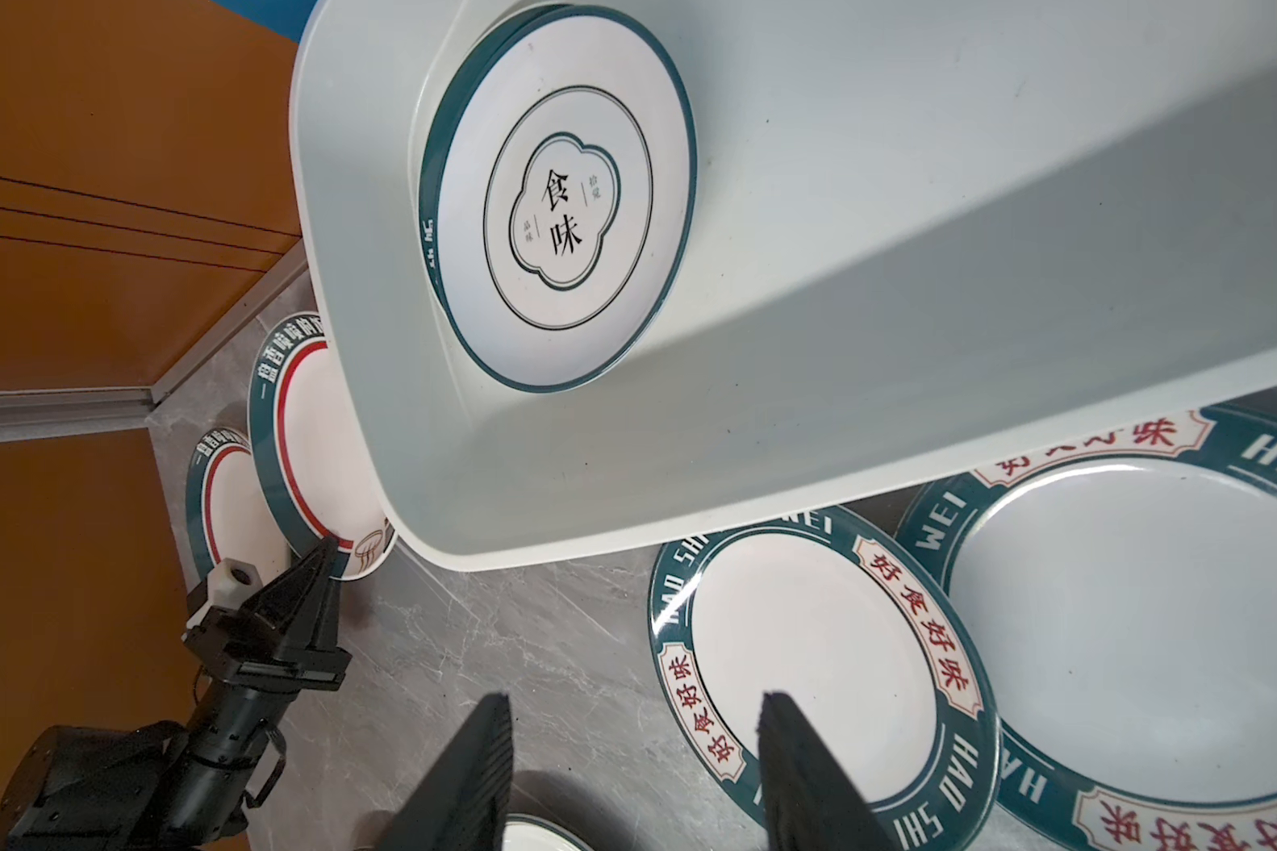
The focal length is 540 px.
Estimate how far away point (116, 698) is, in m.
0.61
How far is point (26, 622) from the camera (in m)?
0.58
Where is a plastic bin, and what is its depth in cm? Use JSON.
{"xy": [1063, 193], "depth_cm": 22.2}
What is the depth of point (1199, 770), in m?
0.22
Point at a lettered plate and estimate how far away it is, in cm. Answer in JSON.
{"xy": [794, 606], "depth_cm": 28.5}
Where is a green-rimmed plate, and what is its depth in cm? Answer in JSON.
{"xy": [310, 448], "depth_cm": 49.7}
